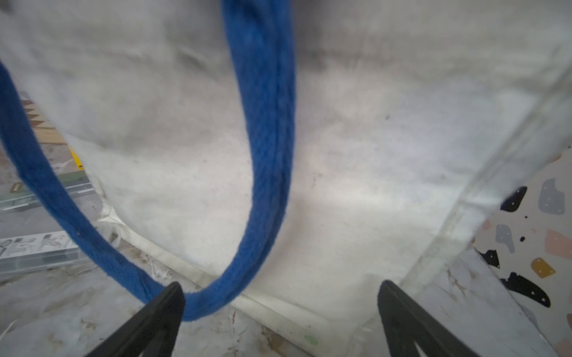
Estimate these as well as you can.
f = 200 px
what is distance of the surface at (352,190) to the camera
No need to be exact.
approximately 8 cm
camera to the surface at (230,336) distance pls
No need to be exact.
approximately 17 cm
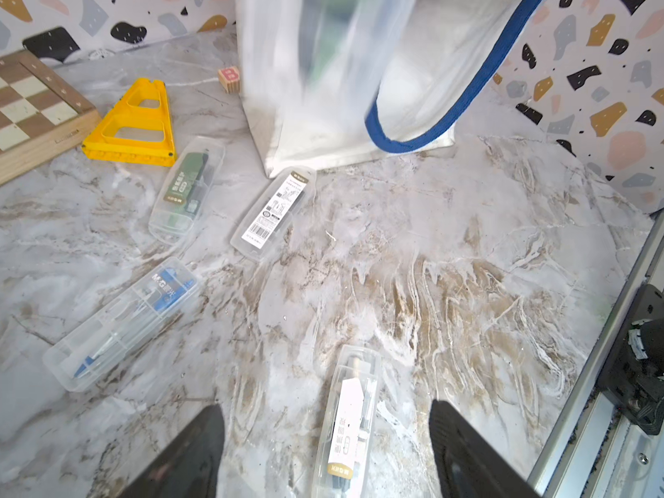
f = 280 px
what is distance of the surface at (279,213) to the camera
No need to be exact.
approximately 32 cm
camera to the surface at (416,406) distance pls
No need to be exact.
approximately 28 cm
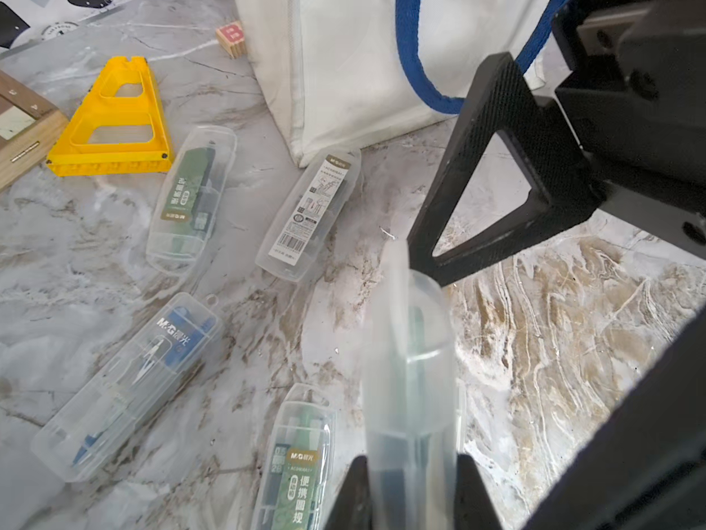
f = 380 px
what is distance of the surface at (28,359) to the camera
No need to be exact.
approximately 32 cm
camera to the surface at (464,476) distance pls
No need to be exact.
approximately 8 cm
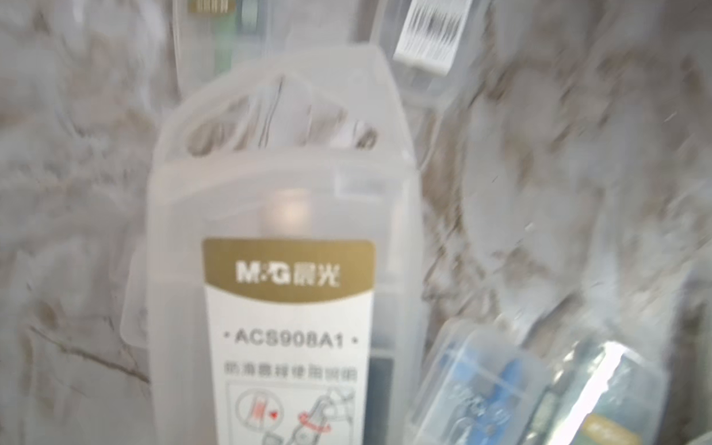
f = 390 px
what is distance of the surface at (563,194) to the camera
No need to be exact.
approximately 19 cm
camera to the surface at (64,366) distance pls
No need to be exact.
approximately 15 cm
